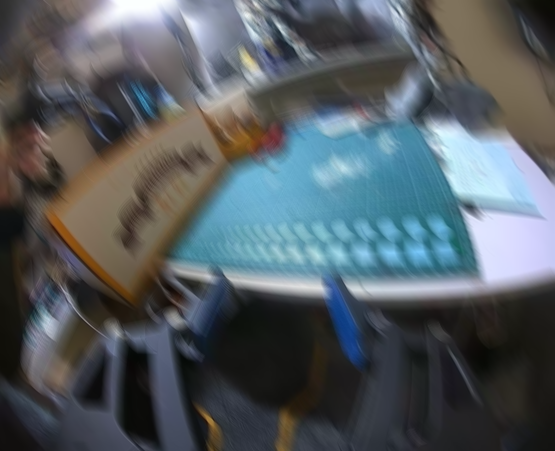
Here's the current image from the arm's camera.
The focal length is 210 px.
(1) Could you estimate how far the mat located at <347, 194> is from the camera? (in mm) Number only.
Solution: 211
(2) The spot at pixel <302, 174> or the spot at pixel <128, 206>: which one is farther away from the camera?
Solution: spot at pixel <302, 174>
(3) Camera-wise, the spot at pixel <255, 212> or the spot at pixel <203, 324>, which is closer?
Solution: spot at pixel <203, 324>
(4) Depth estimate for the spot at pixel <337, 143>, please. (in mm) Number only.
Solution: 318
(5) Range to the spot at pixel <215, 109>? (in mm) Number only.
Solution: 375
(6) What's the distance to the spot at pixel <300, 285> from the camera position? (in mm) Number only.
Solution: 157
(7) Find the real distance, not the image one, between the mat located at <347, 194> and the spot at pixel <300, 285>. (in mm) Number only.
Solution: 109
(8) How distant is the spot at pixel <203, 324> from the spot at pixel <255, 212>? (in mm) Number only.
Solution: 187
